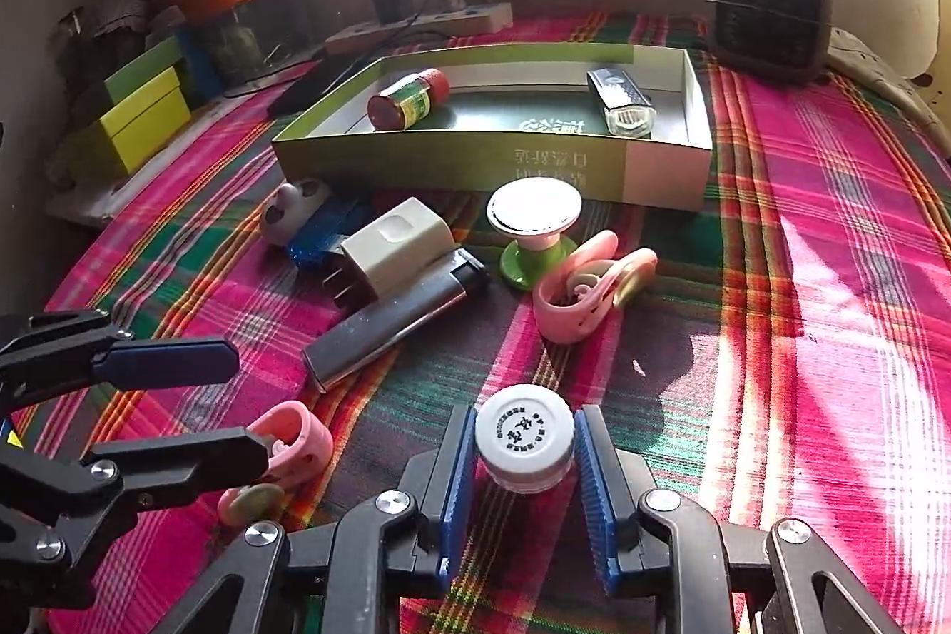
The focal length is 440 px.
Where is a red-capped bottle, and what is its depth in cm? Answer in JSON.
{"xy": [406, 97], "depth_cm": 25.1}
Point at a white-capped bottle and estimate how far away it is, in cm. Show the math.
Position in the image: (522, 438)
Opposite edges: (525, 384), (525, 495)
Span in the image = 495 − 384 = 111 px
Actual span ≈ 3.0 cm
Depth = focal length × actual span / span in the image = 440 × 3.0 / 111 = 11.9 cm
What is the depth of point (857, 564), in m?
0.085
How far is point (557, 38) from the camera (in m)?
0.394
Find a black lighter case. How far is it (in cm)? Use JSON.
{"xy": [621, 99], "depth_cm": 22.3}
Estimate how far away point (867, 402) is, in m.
0.118
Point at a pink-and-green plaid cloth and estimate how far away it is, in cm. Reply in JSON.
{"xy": [845, 285], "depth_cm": 15.1}
